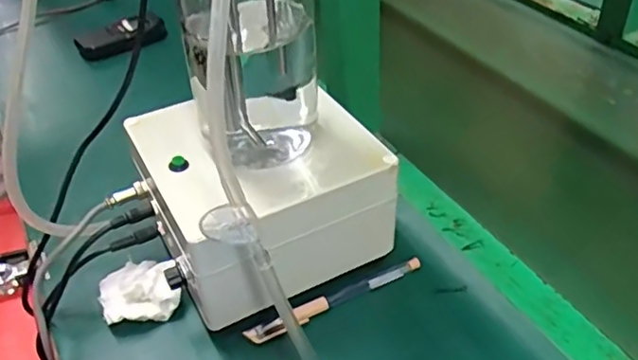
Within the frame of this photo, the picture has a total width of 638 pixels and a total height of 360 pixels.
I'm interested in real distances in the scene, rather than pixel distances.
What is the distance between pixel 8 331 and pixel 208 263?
21.20 inches

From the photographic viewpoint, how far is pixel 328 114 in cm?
44.6

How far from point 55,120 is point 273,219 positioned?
426 millimetres

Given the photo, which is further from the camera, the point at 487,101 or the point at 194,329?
the point at 487,101

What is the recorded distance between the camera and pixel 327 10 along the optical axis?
0.519 metres

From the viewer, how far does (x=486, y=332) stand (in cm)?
43.3

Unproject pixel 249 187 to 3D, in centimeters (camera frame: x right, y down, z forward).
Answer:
(-4.8, 0.5, 41.8)

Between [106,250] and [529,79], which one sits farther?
[529,79]

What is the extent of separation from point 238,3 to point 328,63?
0.167 m

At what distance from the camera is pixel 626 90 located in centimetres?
66.2

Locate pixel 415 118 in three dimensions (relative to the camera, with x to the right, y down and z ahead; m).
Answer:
(0.158, -0.100, 0.991)

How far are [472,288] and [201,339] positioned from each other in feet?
0.691

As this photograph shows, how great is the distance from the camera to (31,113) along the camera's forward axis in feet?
2.254

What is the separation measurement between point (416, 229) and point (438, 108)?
507 mm

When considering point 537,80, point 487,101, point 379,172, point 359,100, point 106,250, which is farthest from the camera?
point 487,101

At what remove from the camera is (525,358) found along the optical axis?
16.28 inches

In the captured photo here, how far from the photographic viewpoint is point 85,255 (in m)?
0.460

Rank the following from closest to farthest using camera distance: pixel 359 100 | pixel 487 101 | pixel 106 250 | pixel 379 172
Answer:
1. pixel 379 172
2. pixel 106 250
3. pixel 359 100
4. pixel 487 101

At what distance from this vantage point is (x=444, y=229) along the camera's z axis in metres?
0.514

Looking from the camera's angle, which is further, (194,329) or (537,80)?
(537,80)

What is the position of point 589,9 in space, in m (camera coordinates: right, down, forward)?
(0.353, -0.223, 0.788)

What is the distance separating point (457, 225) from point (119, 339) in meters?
0.289

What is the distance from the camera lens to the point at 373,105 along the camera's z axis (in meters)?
0.618
